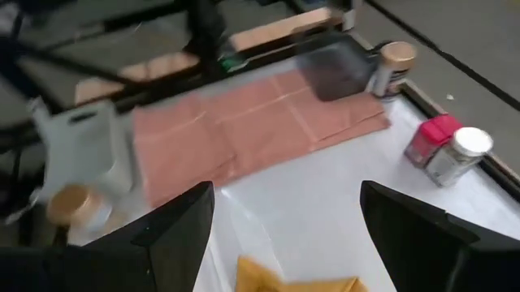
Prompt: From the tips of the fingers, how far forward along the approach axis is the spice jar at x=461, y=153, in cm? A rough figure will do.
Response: Roughly 26 centimetres ahead of the tips.

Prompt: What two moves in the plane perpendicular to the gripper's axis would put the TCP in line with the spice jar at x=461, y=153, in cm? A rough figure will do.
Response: The gripper should go 28 centimetres right and 9 centimetres down.

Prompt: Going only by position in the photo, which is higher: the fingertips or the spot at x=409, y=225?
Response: In the photo, the fingertips appear higher than the spot at x=409, y=225.

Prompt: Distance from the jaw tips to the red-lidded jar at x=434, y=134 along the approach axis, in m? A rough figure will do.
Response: 0.31 metres along the approach axis.

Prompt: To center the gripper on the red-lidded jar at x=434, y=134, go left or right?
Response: Confirmed: right.

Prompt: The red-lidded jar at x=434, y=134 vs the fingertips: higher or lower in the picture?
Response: In the picture, the red-lidded jar at x=434, y=134 appears higher than the fingertips.

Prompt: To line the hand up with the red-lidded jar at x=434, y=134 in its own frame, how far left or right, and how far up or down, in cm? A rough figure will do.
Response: Go 26 centimetres right and 7 centimetres down.

